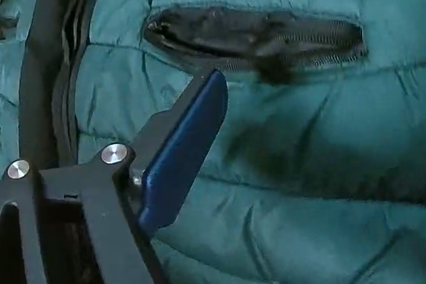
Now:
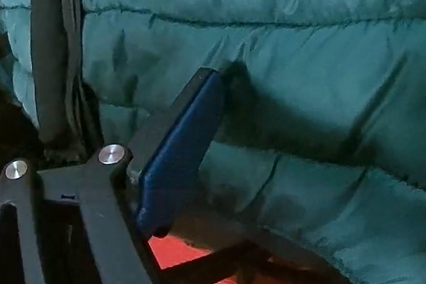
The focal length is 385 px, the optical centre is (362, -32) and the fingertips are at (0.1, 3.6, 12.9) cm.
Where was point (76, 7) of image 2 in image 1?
[70, 123]
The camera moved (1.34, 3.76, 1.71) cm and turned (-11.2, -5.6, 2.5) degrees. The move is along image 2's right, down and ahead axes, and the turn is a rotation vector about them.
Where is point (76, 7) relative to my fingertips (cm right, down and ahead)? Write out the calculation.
In image 1: (70, 123)
Lens distortion: too large to triangulate
Depth ≈ 16.3 cm
Right of the camera ≈ -15.3 cm
Down from the camera ≈ 2.1 cm
From the fingertips = (right, down, depth) - fingertips = (-15.3, 2.1, 16.3) - (0.1, 3.6, 12.9) = (-15.4, -1.5, 3.4) cm
Would closing now pinch that exact spot? no
